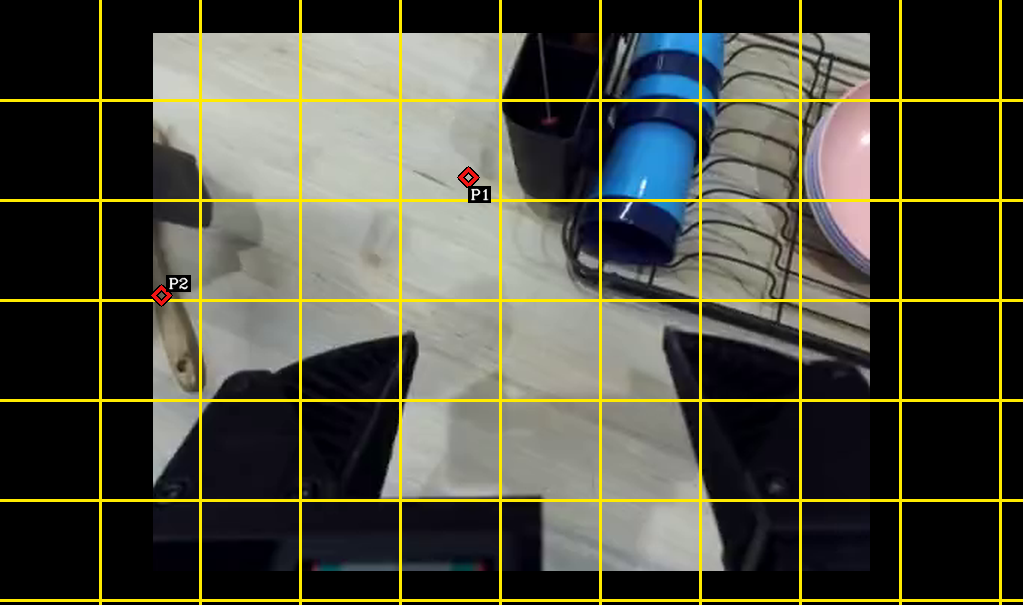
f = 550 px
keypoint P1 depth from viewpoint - 471 mm
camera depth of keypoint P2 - 437 mm
